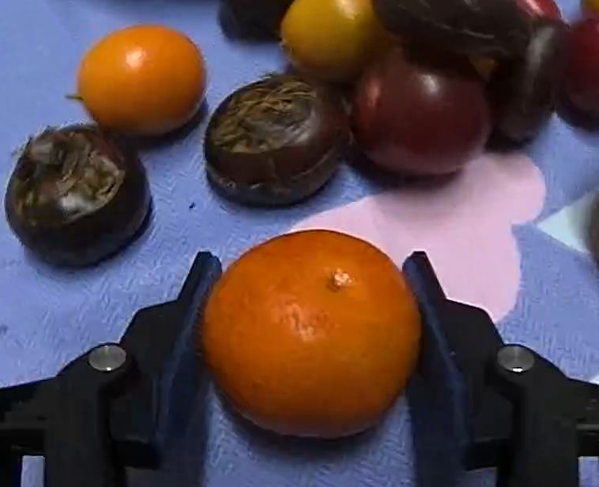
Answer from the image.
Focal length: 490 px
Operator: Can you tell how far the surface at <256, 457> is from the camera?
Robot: 11.1 cm
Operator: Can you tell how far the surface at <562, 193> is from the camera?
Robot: 14.0 cm
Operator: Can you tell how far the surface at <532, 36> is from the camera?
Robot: 12.2 cm
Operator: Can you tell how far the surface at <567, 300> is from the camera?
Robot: 12.5 cm
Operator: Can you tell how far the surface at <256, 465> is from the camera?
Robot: 11.0 cm
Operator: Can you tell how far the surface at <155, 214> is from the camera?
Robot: 13.9 cm
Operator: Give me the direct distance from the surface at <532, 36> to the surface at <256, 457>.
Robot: 13.7 cm
